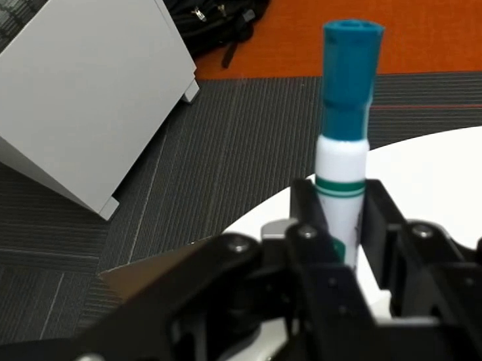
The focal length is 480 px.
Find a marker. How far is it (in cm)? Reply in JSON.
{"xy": [352, 36], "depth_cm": 13.6}
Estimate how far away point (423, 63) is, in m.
1.19
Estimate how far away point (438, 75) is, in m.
1.17
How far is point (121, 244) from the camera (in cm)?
111.2
